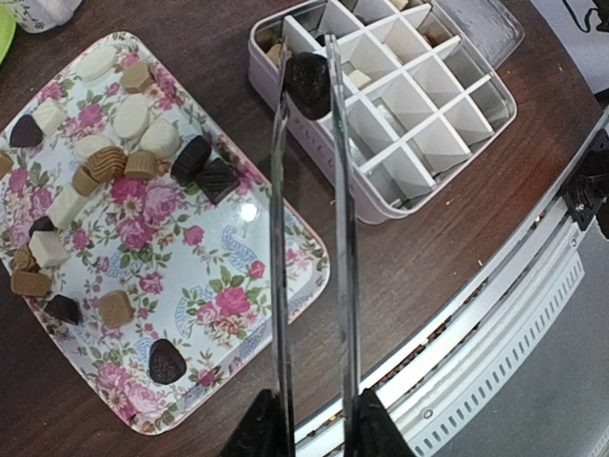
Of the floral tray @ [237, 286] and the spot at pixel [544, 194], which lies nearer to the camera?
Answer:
the floral tray @ [237, 286]
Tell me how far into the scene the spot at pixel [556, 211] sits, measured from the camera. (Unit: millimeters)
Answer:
around 314 millimeters
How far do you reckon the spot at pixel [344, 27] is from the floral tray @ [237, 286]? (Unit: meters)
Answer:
around 0.232 meters
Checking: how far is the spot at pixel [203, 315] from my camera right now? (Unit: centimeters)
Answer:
around 22.8 centimeters
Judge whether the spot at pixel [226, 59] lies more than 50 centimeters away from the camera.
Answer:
no
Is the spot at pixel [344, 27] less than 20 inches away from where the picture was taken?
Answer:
yes
